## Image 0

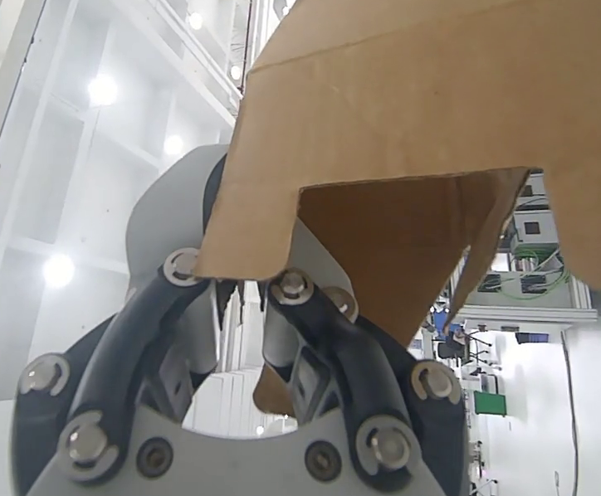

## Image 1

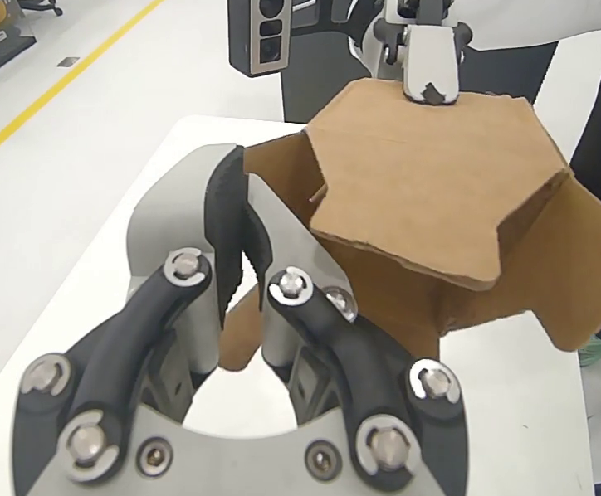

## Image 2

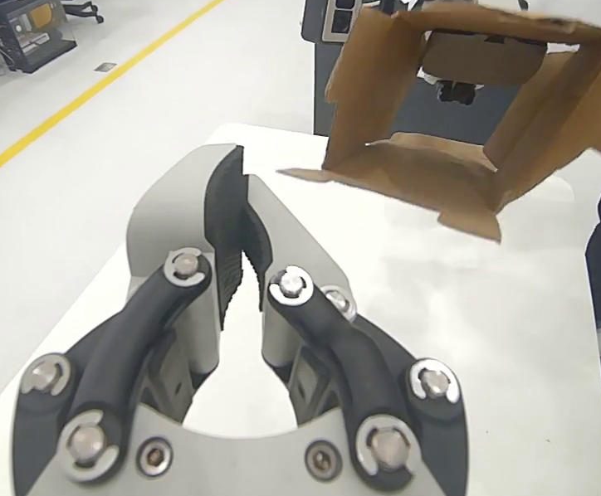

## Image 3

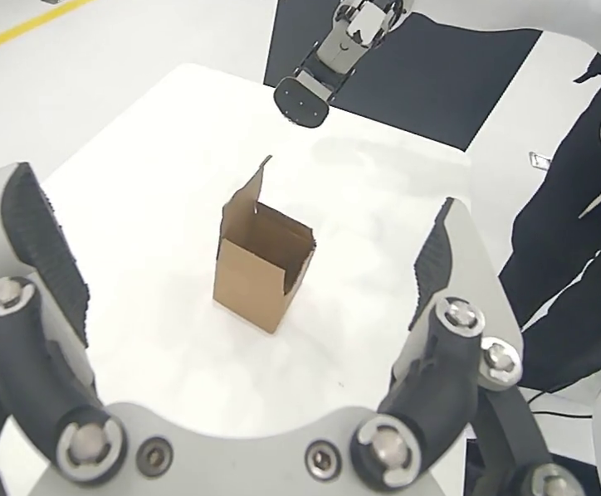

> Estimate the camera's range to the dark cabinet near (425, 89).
Its depth is about 1.24 m.
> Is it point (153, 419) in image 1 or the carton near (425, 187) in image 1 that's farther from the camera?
The carton near (425, 187) in image 1 is more distant.
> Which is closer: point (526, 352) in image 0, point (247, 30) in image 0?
Should be point (526, 352) in image 0.
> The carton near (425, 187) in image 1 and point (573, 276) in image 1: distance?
It comes to 0.04 m.
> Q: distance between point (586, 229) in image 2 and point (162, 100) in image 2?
roughly 1.96 m
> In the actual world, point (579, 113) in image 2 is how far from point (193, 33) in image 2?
Just about 2.97 m.
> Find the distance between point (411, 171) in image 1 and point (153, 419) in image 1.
Around 0.10 m, point to point.
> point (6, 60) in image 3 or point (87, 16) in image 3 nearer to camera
Point (6, 60) in image 3 is nearer the lens.
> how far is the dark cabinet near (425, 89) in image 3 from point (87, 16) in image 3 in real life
The distance is about 2.02 m.
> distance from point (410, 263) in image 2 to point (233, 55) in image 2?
Close to 2.25 m.
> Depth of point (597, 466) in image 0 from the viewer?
It's roughly 3.02 m from the lens.
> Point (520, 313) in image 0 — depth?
Somewhere near 2.84 m.
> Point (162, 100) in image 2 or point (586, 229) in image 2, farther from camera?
Point (162, 100) in image 2 is farther.
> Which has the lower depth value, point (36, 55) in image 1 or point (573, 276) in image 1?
Point (573, 276) in image 1 is nearer the lens.
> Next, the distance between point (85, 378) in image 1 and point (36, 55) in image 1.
About 3.06 m.
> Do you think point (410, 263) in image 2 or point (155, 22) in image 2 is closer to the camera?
Point (410, 263) in image 2 is nearer the lens.
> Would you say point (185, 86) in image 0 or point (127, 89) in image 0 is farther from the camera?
Point (185, 86) in image 0 is the more distant one.
